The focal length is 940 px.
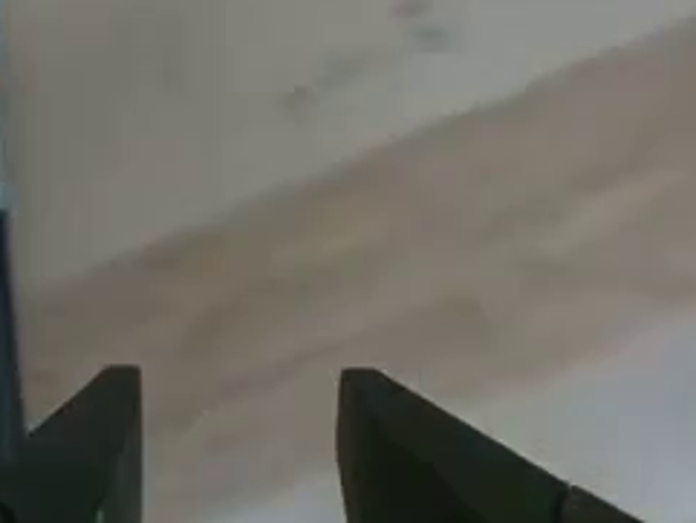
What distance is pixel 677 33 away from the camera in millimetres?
145

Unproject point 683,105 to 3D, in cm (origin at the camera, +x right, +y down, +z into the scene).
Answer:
(4.8, -2.3, 15.0)

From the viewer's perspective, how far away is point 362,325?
0.144 metres

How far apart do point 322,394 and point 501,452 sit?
0.199 ft

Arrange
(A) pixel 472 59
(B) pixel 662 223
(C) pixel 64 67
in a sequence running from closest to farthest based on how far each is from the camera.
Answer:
(C) pixel 64 67, (A) pixel 472 59, (B) pixel 662 223

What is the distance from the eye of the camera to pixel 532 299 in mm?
153

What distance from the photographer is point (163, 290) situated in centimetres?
13.0

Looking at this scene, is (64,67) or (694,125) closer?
(64,67)

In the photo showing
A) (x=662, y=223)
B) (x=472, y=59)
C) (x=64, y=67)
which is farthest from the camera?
(x=662, y=223)

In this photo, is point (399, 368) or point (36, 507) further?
point (399, 368)

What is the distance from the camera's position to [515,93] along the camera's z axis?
0.457ft

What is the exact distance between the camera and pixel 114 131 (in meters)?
0.120

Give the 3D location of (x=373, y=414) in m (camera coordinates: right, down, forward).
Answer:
(0.002, 0.015, 0.095)

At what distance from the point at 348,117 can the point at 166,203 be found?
0.028m

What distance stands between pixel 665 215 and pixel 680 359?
0.027 meters

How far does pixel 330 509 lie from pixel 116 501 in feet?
0.261

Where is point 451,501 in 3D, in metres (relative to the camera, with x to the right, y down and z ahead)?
(0.008, 0.019, 0.078)

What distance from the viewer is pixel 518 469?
0.084 m

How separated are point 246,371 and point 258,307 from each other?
0.010 meters

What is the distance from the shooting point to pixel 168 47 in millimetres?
119

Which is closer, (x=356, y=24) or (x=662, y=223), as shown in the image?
(x=356, y=24)

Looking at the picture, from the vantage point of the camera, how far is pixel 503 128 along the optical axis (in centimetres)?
14.1
